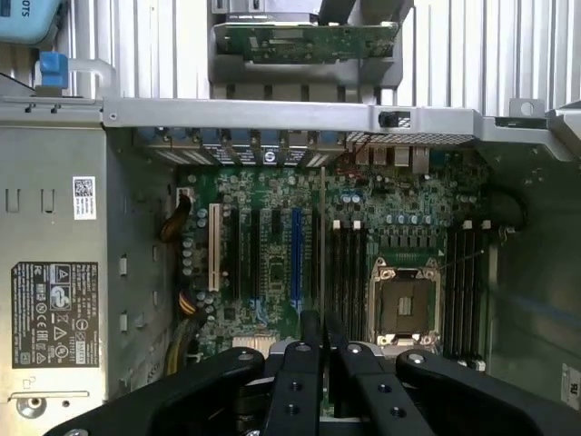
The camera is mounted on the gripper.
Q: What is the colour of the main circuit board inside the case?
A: Green
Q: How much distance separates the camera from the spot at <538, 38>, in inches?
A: 15.7 inches
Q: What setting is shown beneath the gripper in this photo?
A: The photo shows the interior of an opened computer case with its circuit board exposed.
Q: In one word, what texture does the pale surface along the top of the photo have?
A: Ridged
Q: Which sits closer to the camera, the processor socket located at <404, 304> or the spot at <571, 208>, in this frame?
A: the spot at <571, 208>
